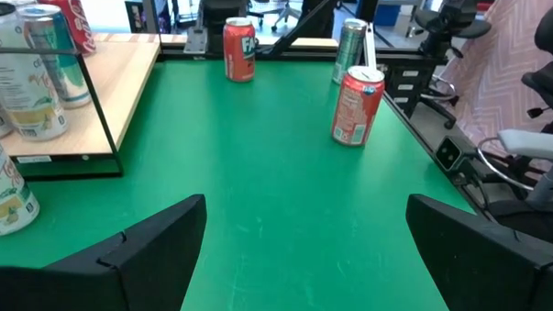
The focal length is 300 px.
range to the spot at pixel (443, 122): 220.6 cm
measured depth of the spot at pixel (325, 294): 31.0 cm
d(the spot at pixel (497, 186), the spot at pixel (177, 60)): 188.3 cm
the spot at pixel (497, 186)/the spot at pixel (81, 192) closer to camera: the spot at pixel (81, 192)
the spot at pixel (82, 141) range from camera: 39.8 cm
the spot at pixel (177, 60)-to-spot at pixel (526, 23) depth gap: 102.5 cm
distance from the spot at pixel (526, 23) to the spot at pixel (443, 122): 75.6 cm
